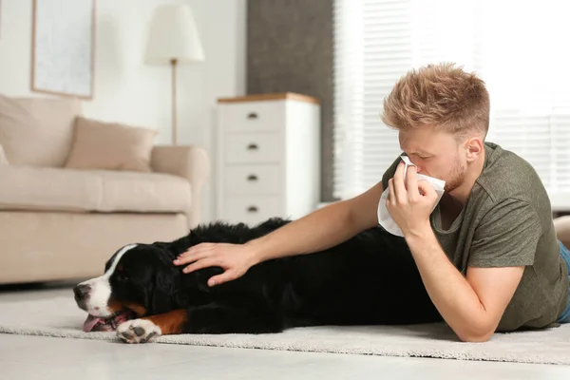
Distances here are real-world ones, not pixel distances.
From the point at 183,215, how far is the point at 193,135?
89.9 inches

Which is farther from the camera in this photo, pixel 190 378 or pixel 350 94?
pixel 350 94

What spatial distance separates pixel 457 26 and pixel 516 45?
1.49ft

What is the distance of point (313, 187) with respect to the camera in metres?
6.49

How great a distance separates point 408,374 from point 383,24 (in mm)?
5096

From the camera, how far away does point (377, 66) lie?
6395mm

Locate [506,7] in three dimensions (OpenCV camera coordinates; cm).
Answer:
(158, -131, 602)

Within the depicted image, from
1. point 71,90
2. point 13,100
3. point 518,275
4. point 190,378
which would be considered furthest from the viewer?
point 71,90

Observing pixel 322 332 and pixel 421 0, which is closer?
pixel 322 332

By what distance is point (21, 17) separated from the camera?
541cm

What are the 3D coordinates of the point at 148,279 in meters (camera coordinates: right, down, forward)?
(-0.33, 0.22, 2.07)

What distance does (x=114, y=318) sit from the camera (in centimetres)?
219

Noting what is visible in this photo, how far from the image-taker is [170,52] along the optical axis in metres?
6.14

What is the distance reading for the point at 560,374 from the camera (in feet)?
5.22

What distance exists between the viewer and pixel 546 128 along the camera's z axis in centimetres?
591

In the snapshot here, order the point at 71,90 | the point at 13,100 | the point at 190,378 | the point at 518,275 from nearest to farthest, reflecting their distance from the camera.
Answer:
the point at 190,378 < the point at 518,275 < the point at 13,100 < the point at 71,90

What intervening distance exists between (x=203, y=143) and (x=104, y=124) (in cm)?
187

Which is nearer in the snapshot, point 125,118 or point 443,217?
point 443,217

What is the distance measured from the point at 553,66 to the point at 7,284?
12.8 ft

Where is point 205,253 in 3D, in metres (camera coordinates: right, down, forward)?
(-0.20, 0.16, 2.13)

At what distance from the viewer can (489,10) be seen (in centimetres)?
607

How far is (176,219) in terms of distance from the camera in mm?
4562

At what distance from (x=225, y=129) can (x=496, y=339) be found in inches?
173
